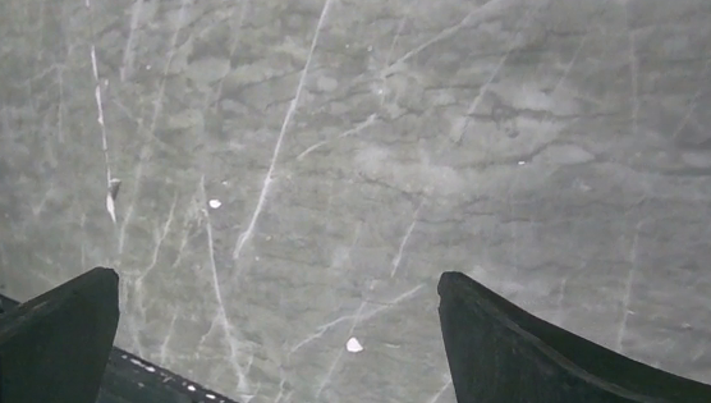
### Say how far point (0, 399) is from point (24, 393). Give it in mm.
Roughly 8 mm in a straight line.

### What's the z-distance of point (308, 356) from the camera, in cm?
Close to 30.5 cm.

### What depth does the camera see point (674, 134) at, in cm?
It's about 19.9 cm away.

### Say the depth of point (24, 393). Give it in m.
Roughly 0.092 m.

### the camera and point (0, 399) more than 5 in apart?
No

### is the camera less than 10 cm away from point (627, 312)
No

